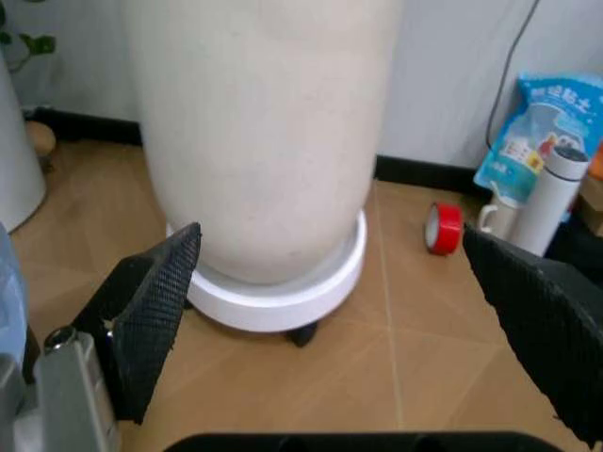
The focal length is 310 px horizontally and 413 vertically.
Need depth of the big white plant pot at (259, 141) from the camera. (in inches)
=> About 13.7 inches
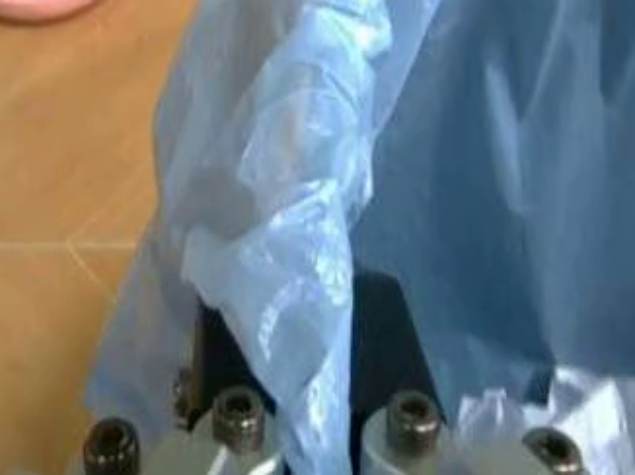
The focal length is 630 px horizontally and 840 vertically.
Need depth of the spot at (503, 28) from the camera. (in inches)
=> About 7.7 inches
